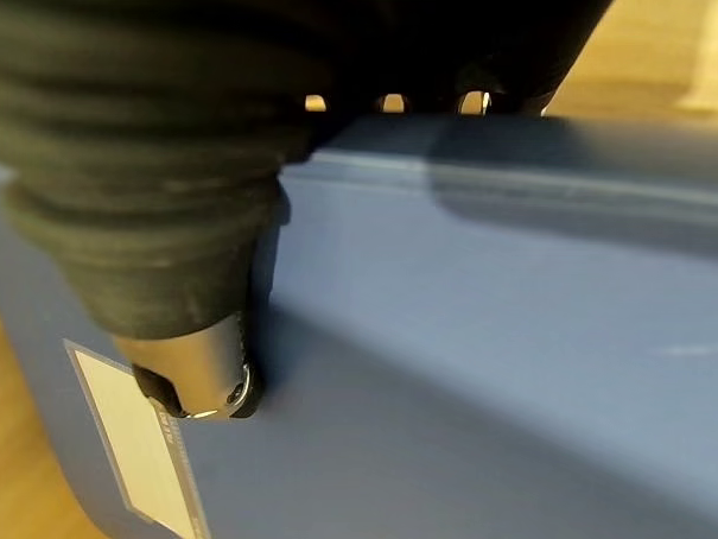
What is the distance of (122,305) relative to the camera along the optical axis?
0.072 meters

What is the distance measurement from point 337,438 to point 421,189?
0.066 metres

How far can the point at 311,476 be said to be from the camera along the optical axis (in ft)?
0.345

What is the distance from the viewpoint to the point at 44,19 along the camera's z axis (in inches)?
1.74

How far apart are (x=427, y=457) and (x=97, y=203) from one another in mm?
81

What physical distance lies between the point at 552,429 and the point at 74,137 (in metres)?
0.090

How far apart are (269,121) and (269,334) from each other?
0.048 metres

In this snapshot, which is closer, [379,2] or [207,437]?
[379,2]

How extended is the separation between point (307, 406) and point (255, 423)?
24mm

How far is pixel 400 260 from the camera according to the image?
0.066 m

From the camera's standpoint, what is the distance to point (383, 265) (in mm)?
68

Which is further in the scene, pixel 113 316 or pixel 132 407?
pixel 132 407

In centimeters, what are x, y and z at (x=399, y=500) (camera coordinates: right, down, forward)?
(1.0, 5.8, 9.3)

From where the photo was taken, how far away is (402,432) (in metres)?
0.083

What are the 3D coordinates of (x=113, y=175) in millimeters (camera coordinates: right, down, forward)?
(-37, -14, 56)

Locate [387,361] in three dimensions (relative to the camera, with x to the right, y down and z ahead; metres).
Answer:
(0.006, 0.019, 0.076)

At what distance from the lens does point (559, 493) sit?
0.072 meters

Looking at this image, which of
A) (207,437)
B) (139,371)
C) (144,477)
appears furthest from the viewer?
(144,477)

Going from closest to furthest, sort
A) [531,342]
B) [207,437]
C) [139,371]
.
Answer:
[531,342], [139,371], [207,437]

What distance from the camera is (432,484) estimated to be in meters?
0.085

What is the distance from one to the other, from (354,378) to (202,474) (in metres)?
0.088

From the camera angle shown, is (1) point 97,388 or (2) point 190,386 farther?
(1) point 97,388

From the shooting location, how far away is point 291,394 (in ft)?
0.309
